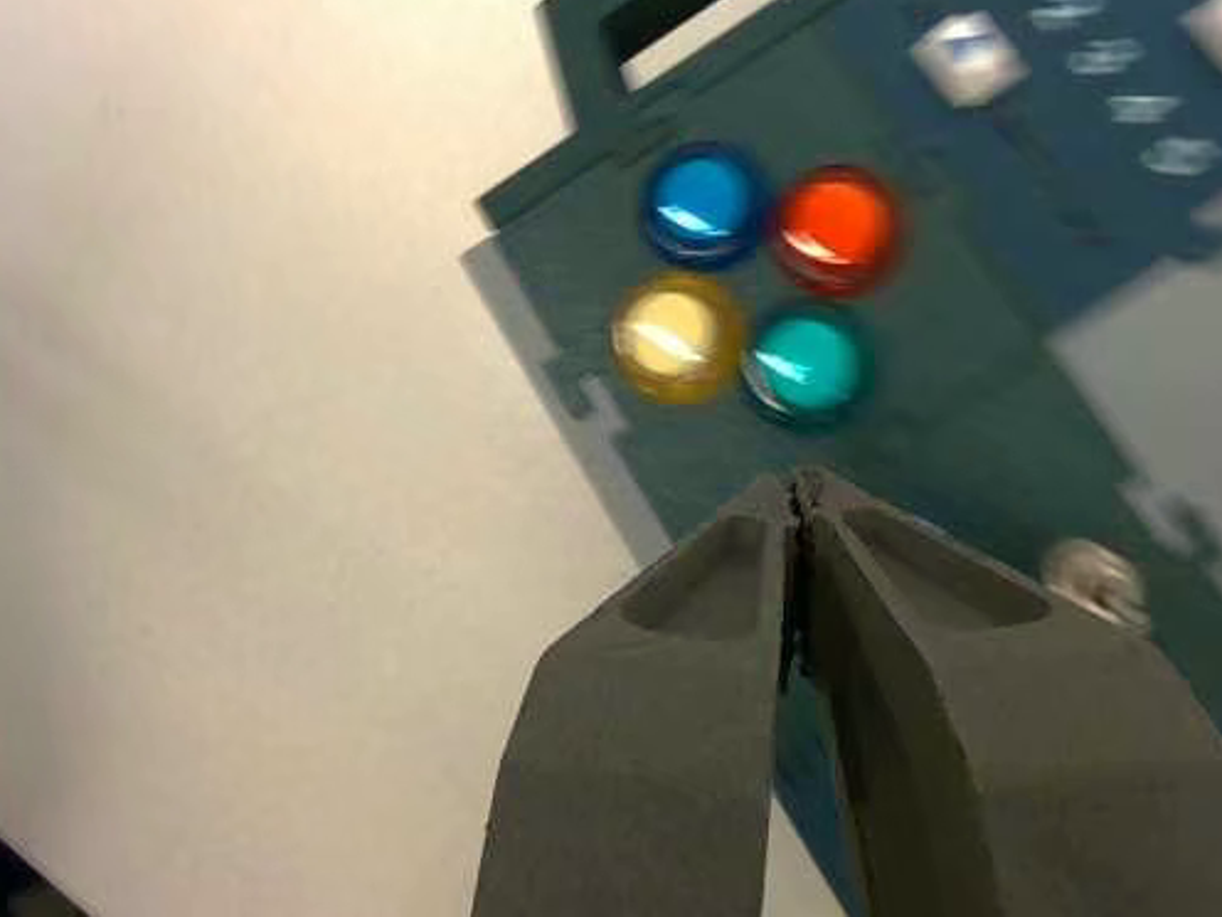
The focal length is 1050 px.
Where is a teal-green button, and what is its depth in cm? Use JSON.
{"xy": [804, 361], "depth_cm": 24.1}
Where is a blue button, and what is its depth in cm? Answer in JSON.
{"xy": [703, 200], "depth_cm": 25.1}
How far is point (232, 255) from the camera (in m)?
0.380
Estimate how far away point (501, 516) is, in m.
0.348
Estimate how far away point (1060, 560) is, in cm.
23.4
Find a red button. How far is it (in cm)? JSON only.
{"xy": [833, 232], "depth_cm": 24.5}
